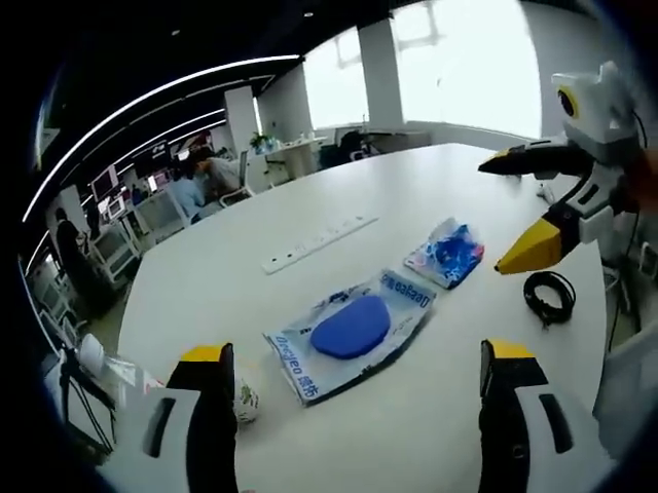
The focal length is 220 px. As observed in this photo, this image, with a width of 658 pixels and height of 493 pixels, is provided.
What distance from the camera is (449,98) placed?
1.759 m

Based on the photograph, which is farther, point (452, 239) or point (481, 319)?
point (452, 239)

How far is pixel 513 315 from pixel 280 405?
1.091 ft

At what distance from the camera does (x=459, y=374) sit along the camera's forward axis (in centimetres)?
20.0

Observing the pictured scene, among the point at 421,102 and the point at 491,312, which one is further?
the point at 421,102

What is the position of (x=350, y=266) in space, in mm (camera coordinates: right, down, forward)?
(0, 23, 389)

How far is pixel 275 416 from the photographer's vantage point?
18.4 cm

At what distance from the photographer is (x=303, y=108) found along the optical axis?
12.277 ft

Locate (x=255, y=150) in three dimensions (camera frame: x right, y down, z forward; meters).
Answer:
(-1.424, -1.555, 2.798)

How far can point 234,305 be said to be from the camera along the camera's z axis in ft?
1.114

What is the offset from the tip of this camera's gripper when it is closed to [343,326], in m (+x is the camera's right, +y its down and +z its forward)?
(-0.005, 0.043, 0.145)

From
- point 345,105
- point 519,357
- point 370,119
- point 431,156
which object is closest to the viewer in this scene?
point 519,357

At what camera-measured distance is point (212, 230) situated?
0.642 metres

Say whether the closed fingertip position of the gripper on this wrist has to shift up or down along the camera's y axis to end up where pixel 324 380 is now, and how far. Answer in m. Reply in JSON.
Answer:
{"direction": "down", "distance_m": 0.093}

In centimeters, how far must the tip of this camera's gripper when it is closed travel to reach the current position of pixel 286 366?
14.2

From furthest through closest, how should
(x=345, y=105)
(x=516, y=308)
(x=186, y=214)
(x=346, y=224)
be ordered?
(x=345, y=105) > (x=186, y=214) > (x=346, y=224) > (x=516, y=308)

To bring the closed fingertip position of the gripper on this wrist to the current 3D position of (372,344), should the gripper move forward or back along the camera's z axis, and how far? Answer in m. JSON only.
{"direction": "forward", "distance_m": 0.118}

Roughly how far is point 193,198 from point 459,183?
79.13 inches

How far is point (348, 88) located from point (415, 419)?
3818 mm

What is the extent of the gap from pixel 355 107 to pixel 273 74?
2.852 metres

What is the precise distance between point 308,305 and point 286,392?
0.470 ft

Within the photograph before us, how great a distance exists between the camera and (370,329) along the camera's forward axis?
259mm

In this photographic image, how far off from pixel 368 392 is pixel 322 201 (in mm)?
577

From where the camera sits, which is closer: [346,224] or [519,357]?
[519,357]

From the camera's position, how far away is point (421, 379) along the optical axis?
20.6cm

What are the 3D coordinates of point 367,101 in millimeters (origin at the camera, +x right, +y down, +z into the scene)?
(254, -2199, 2578)

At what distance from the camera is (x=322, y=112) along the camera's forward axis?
11.360ft
